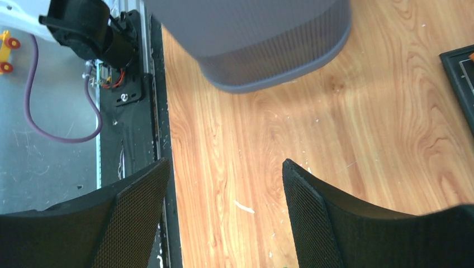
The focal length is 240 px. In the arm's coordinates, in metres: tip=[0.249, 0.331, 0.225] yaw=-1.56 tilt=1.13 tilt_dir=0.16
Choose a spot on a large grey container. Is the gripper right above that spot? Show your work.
Large grey container: at (257, 42)
Going straight down, the gripper lands at: (274, 179)
Gap right in the image ≈ 0.003 m
Gap up in the image ≈ 0.149 m
Image right, in the arm's axes = (cos(yaw), sin(yaw)) = (cos(-1.56), sin(-1.56)) = (0.011, -1.000)
Image up, in the arm's axes = (-sin(yaw), cos(yaw)) = (1.000, 0.011)
Move = gap right × image right + gap up × image up = 0.003 × (0.011, -1.000) + 0.149 × (1.000, 0.011) = (0.149, -0.001) m
New position = tip + move = (0.249, 0.331) + (0.149, -0.001) = (0.398, 0.330) m
Distance to move = √(0.149² + (-0.001)²) = 0.149 m
Lined up (within 0.02 m)? 0.149 ≥ 0.02, so no
